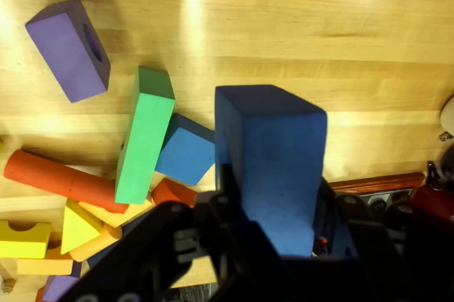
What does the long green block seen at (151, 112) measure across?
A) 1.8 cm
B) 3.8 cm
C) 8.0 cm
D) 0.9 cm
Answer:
B
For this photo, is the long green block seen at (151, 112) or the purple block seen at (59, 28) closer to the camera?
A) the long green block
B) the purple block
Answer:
B
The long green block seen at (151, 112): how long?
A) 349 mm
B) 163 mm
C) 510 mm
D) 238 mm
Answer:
B
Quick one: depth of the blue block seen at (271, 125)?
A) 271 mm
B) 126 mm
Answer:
B
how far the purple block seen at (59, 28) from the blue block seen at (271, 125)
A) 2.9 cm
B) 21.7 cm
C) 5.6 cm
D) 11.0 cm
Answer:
B
